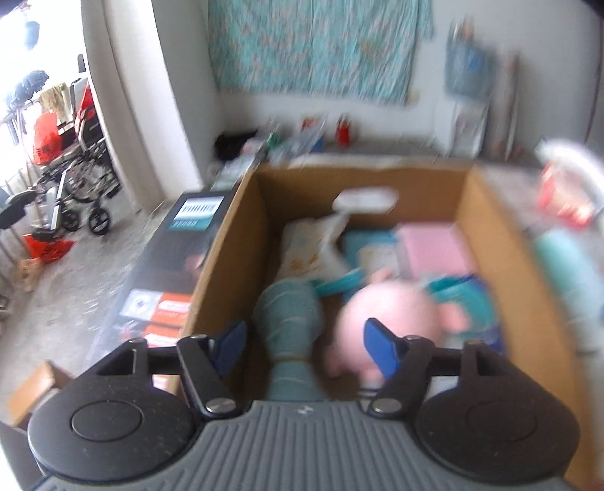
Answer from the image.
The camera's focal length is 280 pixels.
measured depth of the wheelchair near (79, 181) ... 137.6 centimeters
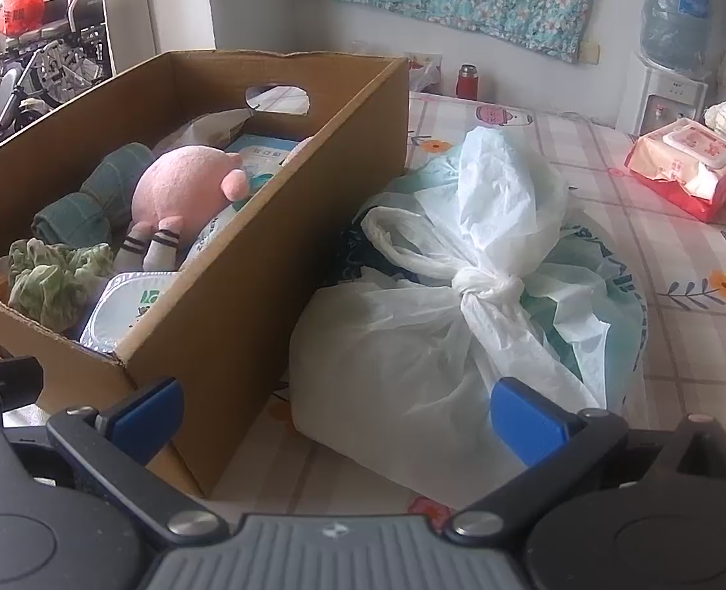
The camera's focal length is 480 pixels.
measured depth of the knotted plastic bag near (463, 288) ... 22.5 centimeters
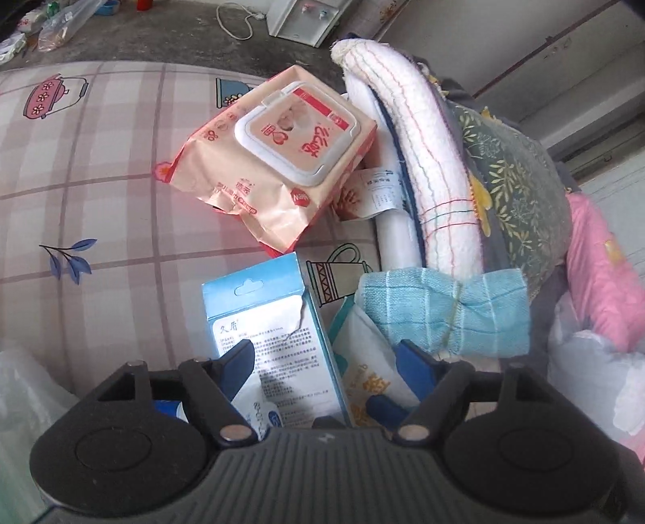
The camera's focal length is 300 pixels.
measured depth of the checked bed sheet near (100, 201) ... 16.8 centimeters
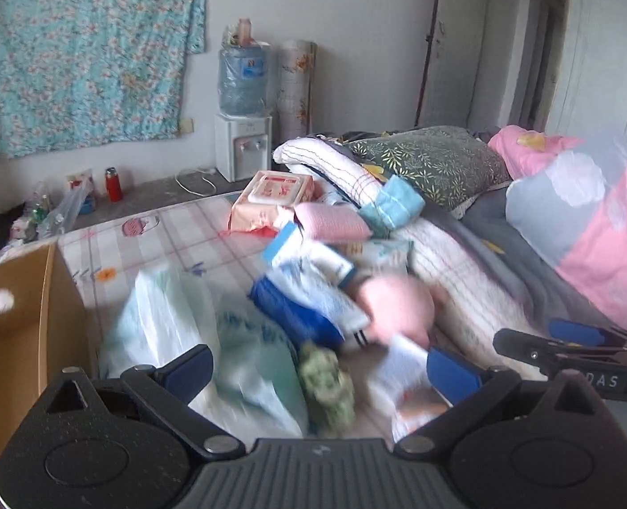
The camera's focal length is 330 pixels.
measured depth of the blue package near (299, 314) ... 35.0 centimeters
